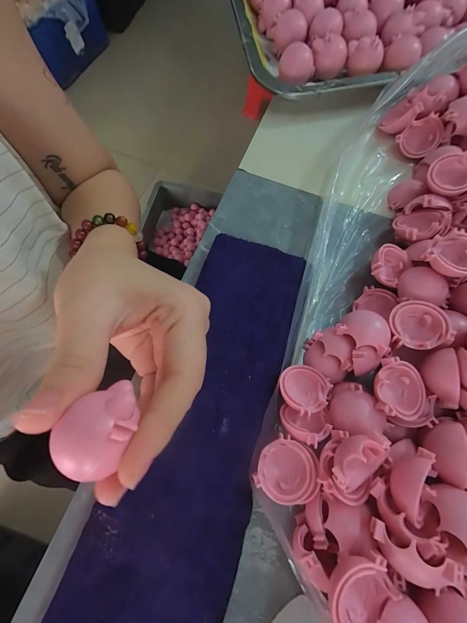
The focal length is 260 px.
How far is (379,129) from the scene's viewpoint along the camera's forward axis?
22.9 centimetres

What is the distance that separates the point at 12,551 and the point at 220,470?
3.340 ft

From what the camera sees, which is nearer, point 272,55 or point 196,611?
point 196,611

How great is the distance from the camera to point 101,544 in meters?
0.139

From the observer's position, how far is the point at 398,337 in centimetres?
14.7

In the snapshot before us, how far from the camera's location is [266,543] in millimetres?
146

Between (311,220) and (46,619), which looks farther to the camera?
(311,220)

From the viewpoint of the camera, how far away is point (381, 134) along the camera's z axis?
0.229 metres

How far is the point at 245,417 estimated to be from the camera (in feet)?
0.515

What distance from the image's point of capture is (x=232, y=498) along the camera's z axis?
145 mm

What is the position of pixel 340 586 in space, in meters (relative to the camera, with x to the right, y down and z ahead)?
(0.043, 0.110, 0.104)

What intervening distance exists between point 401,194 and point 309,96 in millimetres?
114

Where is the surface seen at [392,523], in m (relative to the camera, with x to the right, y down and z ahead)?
(0.070, 0.093, 0.114)

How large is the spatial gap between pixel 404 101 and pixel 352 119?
0.140 feet

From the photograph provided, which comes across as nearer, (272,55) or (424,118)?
(424,118)

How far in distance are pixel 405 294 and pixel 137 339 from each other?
0.168 metres

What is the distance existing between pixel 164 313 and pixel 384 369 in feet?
0.403

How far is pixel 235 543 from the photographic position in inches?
5.55

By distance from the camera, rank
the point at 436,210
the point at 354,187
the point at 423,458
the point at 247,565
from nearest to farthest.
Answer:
the point at 423,458 → the point at 247,565 → the point at 436,210 → the point at 354,187

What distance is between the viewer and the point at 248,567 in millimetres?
143

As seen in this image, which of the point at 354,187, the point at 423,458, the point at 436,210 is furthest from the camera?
the point at 354,187

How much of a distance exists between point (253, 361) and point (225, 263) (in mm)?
72

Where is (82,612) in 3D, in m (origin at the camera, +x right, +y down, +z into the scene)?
(-0.075, 0.150, 0.129)
